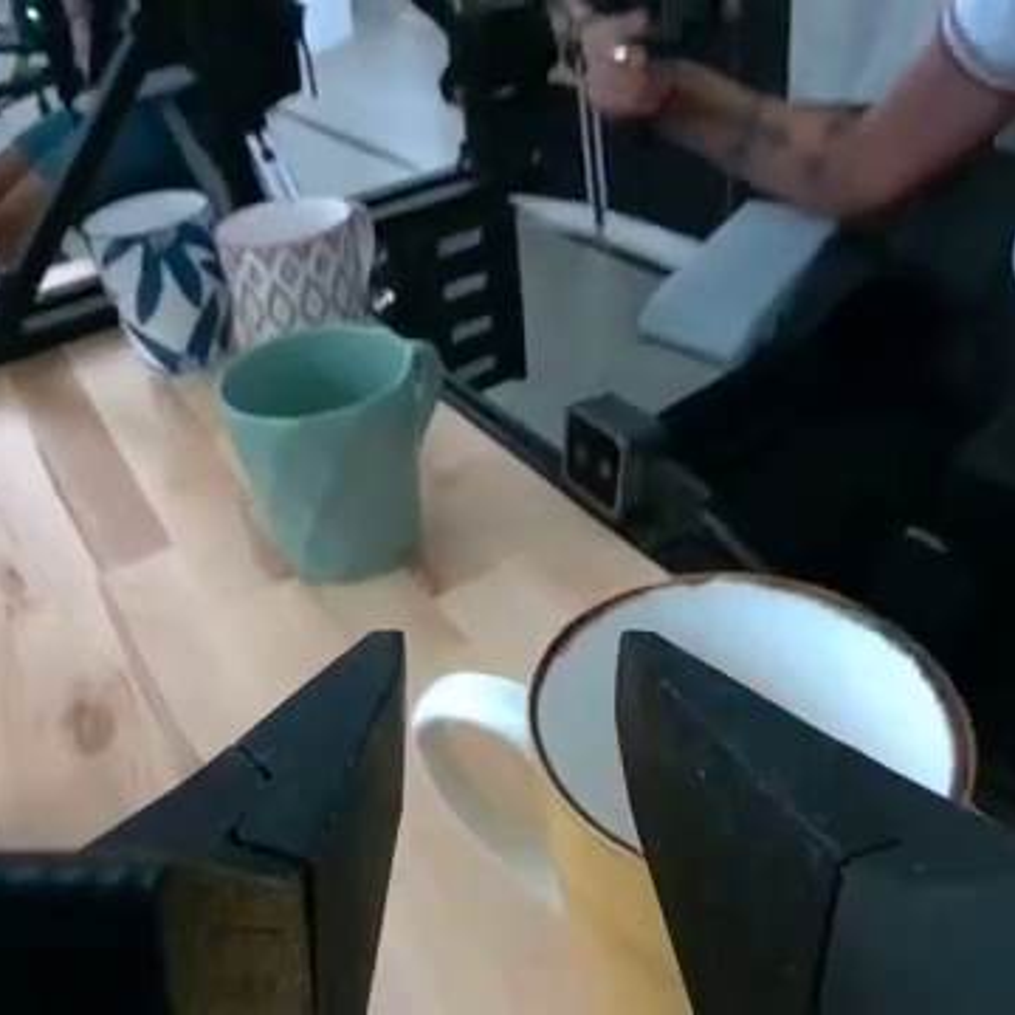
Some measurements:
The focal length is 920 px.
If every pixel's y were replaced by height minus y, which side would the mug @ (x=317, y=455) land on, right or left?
Left.
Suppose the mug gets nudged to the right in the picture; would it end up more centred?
Yes.
